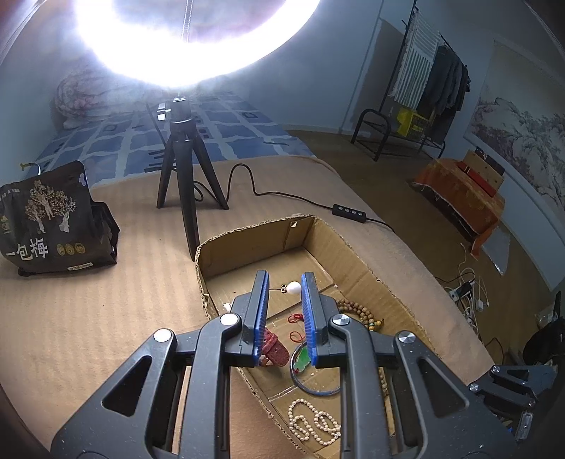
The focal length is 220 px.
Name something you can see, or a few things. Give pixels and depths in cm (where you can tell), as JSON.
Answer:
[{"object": "cardboard box", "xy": [337, 257], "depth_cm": 27.4}, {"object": "pearl earring", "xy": [292, 288], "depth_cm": 12.2}, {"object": "white pearl strand", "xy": [314, 422]}]

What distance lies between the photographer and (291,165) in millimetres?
522

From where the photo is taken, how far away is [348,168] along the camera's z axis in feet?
4.615

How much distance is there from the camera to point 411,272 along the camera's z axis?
336 mm

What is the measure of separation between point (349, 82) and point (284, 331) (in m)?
2.045

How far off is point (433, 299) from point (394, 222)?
2.738 feet

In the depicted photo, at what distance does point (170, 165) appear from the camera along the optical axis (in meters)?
0.267

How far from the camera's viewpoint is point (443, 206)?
127.4cm

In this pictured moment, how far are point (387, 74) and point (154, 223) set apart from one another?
2395mm

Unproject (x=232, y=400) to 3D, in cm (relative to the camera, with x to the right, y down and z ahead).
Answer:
(-5.0, 17.2, 15.5)

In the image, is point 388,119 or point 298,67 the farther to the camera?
point 388,119

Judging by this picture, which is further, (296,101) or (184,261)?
(296,101)

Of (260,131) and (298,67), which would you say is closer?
(260,131)

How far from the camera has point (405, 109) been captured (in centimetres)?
160.6

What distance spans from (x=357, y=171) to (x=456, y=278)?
36.96 inches

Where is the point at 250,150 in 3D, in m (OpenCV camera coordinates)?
(-0.089, -0.197, 0.562)

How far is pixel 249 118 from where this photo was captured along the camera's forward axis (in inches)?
31.79

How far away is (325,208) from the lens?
41.5 centimetres
